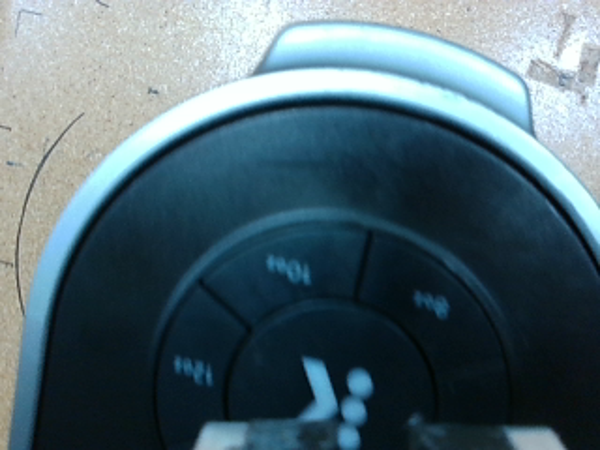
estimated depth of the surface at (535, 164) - 100 mm
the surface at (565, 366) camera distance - 104 mm
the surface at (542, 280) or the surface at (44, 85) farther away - The surface at (44, 85)
